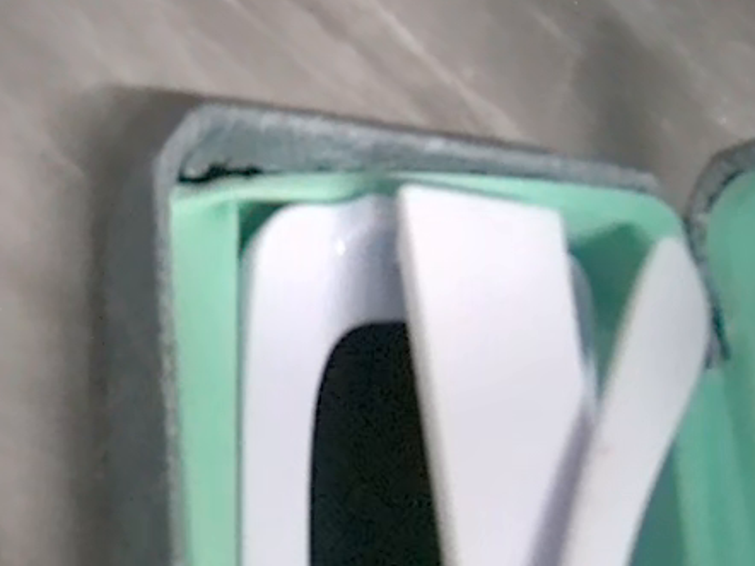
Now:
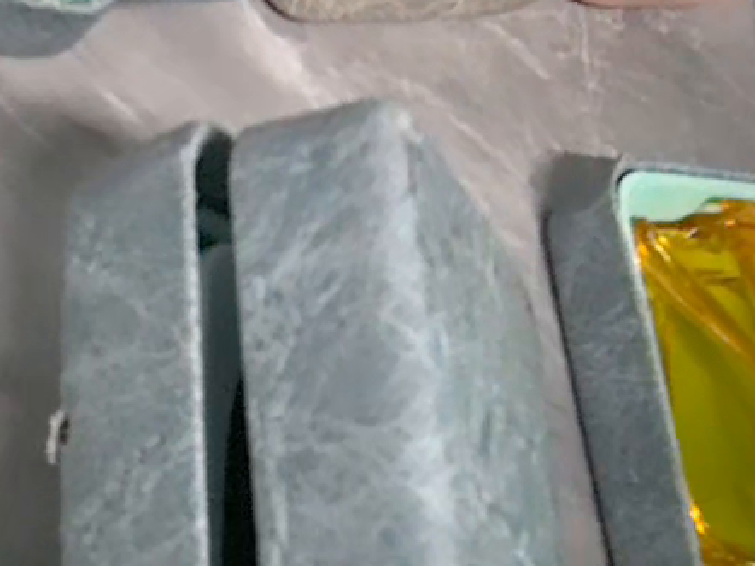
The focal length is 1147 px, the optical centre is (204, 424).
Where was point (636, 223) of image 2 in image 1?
out of view
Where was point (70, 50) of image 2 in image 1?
out of view
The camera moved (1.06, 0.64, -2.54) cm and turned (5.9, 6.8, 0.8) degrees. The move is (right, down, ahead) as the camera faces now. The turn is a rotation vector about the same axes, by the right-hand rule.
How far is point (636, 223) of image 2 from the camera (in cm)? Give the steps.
Same point in image 1: out of view, so can't triangulate
Estimated depth ~ 20.4 cm
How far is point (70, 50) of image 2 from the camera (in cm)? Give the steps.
Same point in image 1: out of view, so can't triangulate
Estimated depth ~ 16.5 cm
